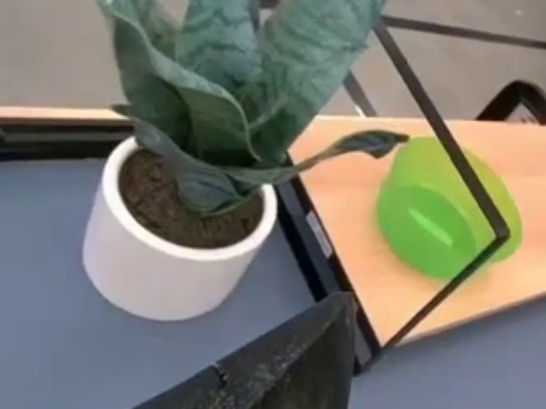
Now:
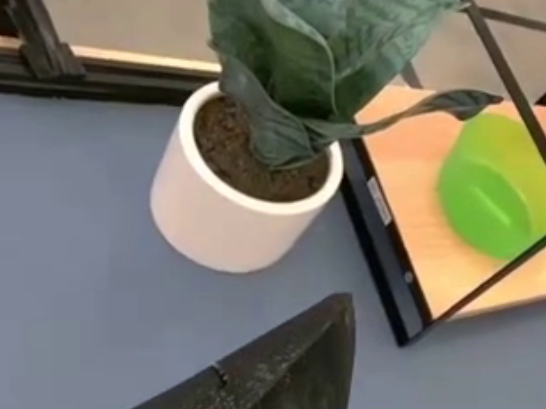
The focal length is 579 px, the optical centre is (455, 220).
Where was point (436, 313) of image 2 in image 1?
[383, 341]
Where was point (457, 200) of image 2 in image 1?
[397, 226]
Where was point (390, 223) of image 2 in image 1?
[331, 255]
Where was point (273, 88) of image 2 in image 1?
[193, 138]
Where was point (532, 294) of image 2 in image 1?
[479, 310]
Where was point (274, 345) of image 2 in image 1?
on the gripper
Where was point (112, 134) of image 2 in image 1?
[38, 193]
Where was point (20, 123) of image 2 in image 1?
out of view
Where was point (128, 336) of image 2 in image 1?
[68, 398]
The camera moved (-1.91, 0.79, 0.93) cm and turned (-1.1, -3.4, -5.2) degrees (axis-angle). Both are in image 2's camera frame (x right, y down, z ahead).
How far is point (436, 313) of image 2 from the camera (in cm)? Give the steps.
Same point in image 1: (383, 341)
Lens distortion: small
Corrected for the turn = (383, 341) rotated by (1.1, 3.4, 5.2) degrees = (408, 323)
Disparity in x = 408 - 436 = -28 px
Pixels from centre = 408 - 455 = -47 px
Depth = (focal length * move right - pixels from centre * move ahead) / disparity = (579 * (-1.91) - (-47) * 0.93) / (-28) = (-1105.89 - (-43.71)) / (-28) = -1062.18 / (-28) = 37.9 cm
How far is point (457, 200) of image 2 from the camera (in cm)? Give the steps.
Same point in image 1: (397, 226)
Lens distortion: small
Corrected for the turn = (397, 226) rotated by (1.1, 3.4, 5.2) degrees = (432, 211)
Disparity in x = 432 - 457 = -25 px
Pixels from centre = 432 - 455 = -23 px
Depth = (focal length * move right - pixels from centre * move ahead) / disparity = (579 * (-1.91) - (-23) * 0.93) / (-25) = (-1105.89 - (-21.39)) / (-25) = -1084.5 / (-25) = 43.4 cm
